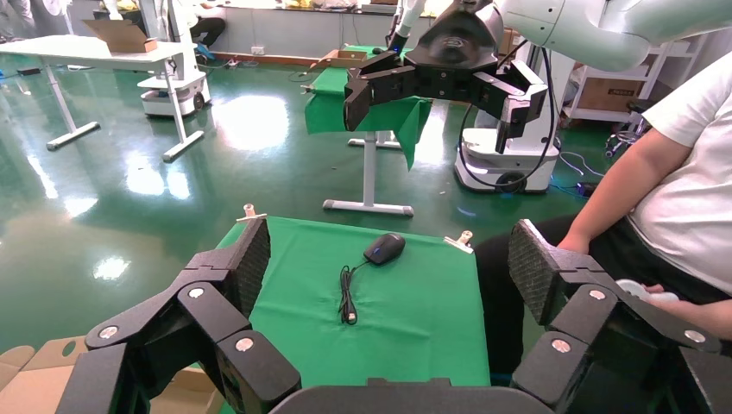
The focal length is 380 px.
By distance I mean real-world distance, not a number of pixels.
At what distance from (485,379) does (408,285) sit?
0.768 feet

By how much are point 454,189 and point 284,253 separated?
1.948 meters

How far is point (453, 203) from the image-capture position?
246.5cm

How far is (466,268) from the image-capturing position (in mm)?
824

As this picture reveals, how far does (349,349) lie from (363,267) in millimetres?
207

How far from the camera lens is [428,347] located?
0.655 metres

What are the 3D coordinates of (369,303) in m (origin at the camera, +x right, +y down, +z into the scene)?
(0.004, 0.179, 0.734)

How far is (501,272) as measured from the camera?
31.99 inches

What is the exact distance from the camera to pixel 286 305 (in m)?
0.719

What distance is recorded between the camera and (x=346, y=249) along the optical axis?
2.836ft

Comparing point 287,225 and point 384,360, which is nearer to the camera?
point 384,360

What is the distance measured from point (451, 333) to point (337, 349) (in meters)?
0.208

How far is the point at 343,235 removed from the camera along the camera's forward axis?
90.4 centimetres

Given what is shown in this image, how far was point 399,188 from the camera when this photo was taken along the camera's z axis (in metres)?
2.588

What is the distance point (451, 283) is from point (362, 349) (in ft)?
0.809

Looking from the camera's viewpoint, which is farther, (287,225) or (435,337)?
(287,225)

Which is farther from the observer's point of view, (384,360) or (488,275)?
(488,275)

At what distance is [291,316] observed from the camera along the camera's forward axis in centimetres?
69.7

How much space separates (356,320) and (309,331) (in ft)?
0.293

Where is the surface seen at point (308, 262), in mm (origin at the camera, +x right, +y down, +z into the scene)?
(-127, 112, 820)

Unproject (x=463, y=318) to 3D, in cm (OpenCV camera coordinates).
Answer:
(18.2, 20.3, 71.0)
